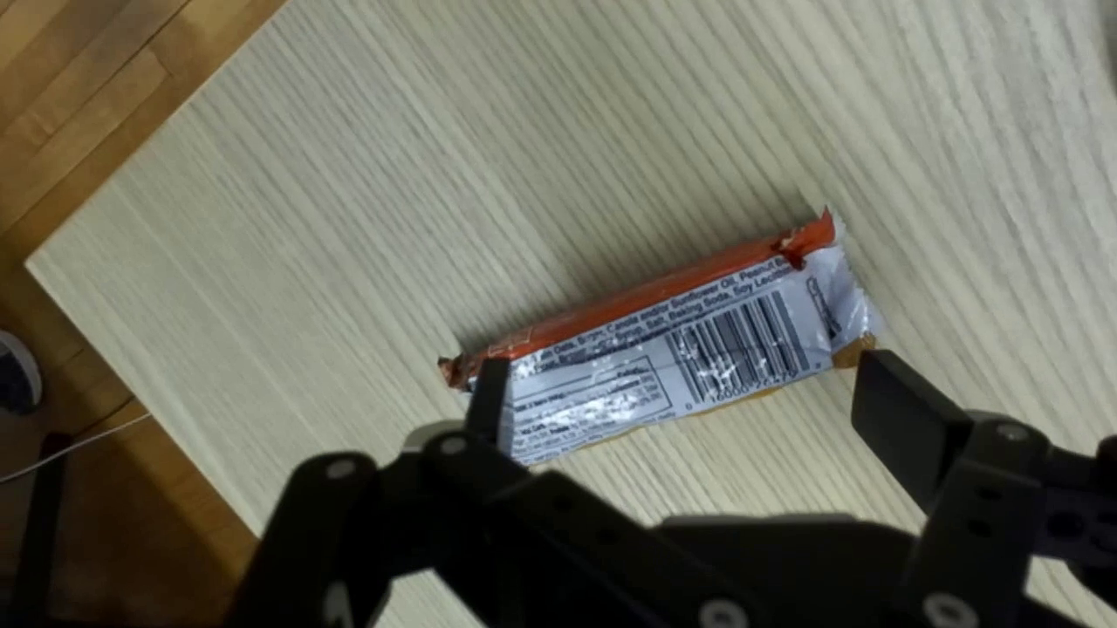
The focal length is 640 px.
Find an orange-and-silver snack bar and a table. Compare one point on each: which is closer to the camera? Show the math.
Orange-and-silver snack bar: at (658, 353), depth ≈ 17.1 cm
Table: at (349, 218), depth ≈ 20.4 cm
Comparison: 17.1 < 20.4
Answer: orange-and-silver snack bar
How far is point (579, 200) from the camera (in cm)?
19.0
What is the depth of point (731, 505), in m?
0.211
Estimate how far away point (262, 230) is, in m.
0.211
